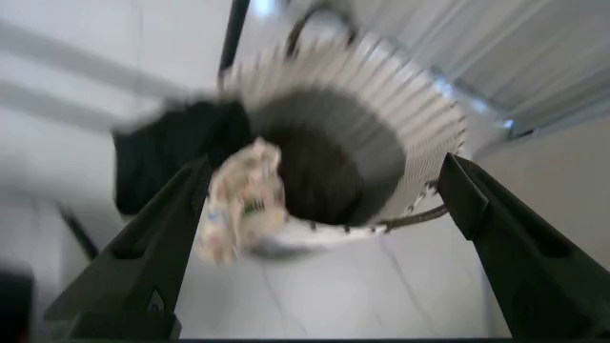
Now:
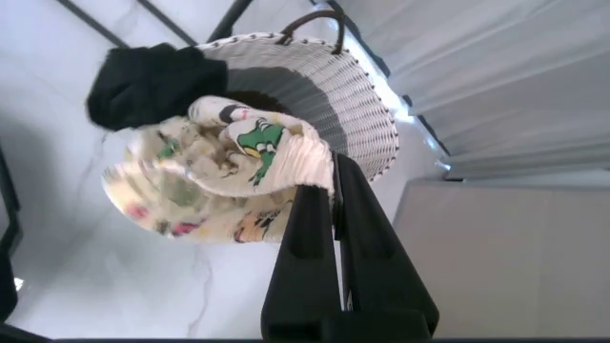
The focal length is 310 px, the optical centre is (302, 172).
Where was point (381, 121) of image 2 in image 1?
[429, 97]
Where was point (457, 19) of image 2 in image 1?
out of view
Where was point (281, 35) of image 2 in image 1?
[286, 46]
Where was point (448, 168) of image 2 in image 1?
[509, 125]
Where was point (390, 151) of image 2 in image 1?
[453, 126]
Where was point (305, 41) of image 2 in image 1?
[313, 43]
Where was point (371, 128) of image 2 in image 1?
[421, 109]
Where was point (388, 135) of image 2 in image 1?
[443, 110]
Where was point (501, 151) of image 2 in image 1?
[568, 81]
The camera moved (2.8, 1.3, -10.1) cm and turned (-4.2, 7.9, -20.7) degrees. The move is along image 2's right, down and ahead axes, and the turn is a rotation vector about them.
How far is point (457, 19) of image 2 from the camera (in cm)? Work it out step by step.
Same point in image 1: out of view, so can't triangulate
Depth ≈ 107.1 cm
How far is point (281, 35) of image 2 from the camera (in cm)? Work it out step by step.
Same point in image 1: (286, 46)
Lens distortion: small
Without the rotation = (286, 46) rotated by (4.2, -7.9, 20.7) degrees = (294, 13)
Disparity in y = 13 − 35 = -22 px
Pixels from centre = 13 − 172 = -159 px
Depth = (focal length × move down − pixels from centre × move ahead) / disparity = (310 × 1.3 − (-159) × (-10.1)) / (-22) = (403 − 1605.9) / (-22) = -1202.9 / (-22) = 54.7 cm
